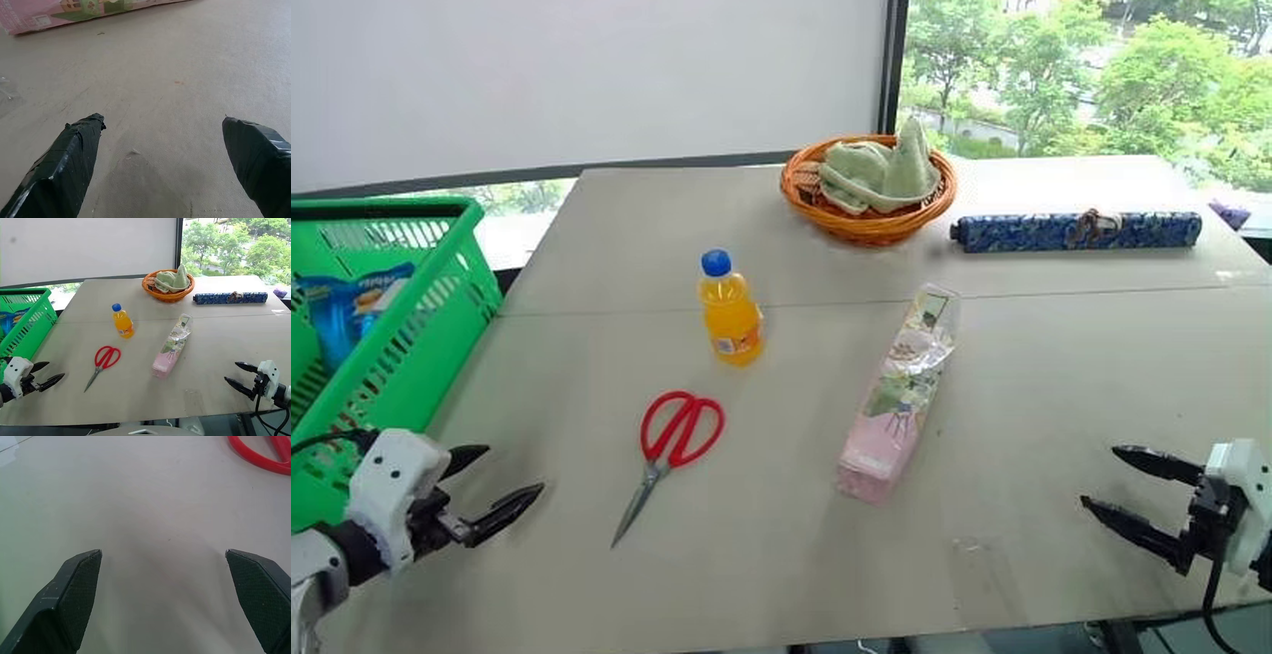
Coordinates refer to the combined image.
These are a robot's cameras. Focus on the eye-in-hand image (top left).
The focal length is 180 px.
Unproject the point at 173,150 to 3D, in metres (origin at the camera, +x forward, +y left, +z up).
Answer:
(0.118, -0.019, -0.027)

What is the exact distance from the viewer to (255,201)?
72mm

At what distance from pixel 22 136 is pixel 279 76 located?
22.0 cm

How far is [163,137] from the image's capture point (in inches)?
4.92

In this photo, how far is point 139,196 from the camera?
0.330 ft

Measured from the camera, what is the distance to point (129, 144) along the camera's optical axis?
0.12m

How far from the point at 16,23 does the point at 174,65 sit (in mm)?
189

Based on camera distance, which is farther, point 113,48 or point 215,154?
point 113,48

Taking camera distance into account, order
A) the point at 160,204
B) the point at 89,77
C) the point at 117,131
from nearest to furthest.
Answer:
the point at 160,204 < the point at 117,131 < the point at 89,77

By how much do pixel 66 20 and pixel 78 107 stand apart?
0.461ft

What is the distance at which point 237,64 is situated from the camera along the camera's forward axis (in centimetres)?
17.2

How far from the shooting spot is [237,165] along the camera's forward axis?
8.4cm

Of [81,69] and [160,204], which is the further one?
[81,69]

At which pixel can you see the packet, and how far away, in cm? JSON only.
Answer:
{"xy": [67, 12], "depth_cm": 21.2}

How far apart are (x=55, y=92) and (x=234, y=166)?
14.8 cm

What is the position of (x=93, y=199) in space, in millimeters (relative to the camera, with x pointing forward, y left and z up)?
(100, 29, -51)

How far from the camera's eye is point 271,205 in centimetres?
6.3

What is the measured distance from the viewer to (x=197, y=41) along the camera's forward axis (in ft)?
0.65
